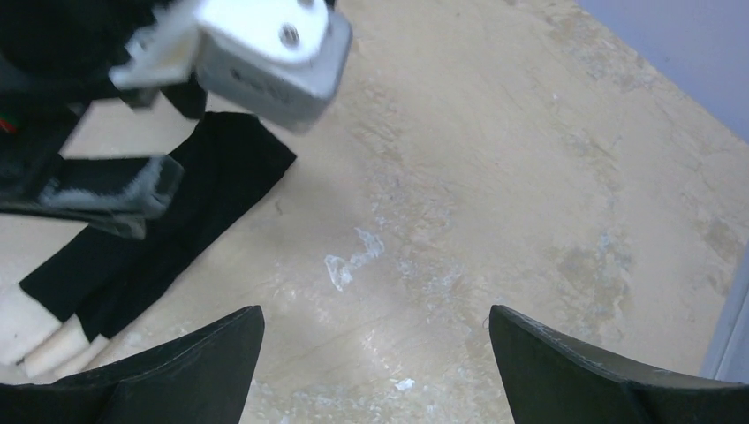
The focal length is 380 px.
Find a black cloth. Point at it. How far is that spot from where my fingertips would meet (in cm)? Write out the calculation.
Where the fingertips would meet: pixel (375, 311), depth: about 14.6 cm
Black cloth: pixel (110, 274), depth: about 27.6 cm
Forward = object depth - fingertip depth = 27.6 - 14.6 = 13.0 cm
Right of the fingertips: about -19.5 cm
Down from the fingertips: about 0.6 cm
Straight-line distance = sqrt(forward^2 + right^2 + down^2) = sqrt(13.0^2 + (-19.5)^2 + 0.6^2) = 23.4 cm
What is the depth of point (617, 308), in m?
0.390
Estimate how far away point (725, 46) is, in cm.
42.3
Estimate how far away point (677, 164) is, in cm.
45.1
